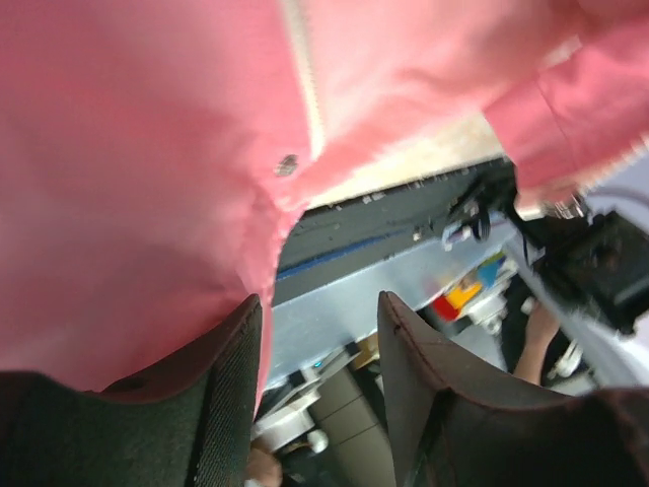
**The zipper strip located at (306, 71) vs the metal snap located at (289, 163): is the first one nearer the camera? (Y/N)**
Y

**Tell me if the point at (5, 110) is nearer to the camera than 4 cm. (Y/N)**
N

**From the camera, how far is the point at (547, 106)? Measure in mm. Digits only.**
154

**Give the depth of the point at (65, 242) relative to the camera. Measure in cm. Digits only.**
12.7

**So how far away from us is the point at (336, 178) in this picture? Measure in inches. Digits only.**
7.7

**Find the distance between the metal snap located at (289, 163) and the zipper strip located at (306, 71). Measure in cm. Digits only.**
4.1

